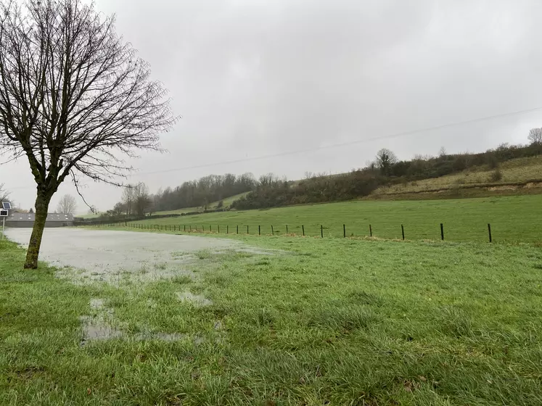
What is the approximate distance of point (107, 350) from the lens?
11.0 feet

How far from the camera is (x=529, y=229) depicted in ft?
72.4

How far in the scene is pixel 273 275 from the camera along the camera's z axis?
800cm

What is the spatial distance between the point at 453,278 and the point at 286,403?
22.4 feet

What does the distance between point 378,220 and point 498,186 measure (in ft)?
101

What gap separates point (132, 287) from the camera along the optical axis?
6938mm

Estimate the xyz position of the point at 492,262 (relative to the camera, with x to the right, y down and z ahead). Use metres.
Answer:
(7.86, 2.10, 9.99)

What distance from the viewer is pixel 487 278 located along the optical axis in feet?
23.8

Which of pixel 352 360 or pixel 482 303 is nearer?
pixel 352 360

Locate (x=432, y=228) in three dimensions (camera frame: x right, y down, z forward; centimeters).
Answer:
(1602, 256, 2797)

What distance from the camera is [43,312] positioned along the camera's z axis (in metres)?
4.78

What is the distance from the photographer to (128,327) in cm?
416

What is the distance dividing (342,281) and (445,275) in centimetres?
320

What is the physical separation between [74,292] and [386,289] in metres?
6.96

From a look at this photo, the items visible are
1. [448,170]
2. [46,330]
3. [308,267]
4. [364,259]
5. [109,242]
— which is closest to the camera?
[46,330]

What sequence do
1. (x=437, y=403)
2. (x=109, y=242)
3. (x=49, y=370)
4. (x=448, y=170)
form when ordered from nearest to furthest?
(x=437, y=403) → (x=49, y=370) → (x=109, y=242) → (x=448, y=170)

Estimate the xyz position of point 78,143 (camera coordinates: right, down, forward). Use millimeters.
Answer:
(-6537, -2035, 9562)

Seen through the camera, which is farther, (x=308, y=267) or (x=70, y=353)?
(x=308, y=267)

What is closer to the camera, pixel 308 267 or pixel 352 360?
pixel 352 360

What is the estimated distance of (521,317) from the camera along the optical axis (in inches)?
160

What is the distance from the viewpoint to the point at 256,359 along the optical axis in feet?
9.86

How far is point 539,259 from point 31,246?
60.1 ft

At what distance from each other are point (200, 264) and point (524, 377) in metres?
9.90
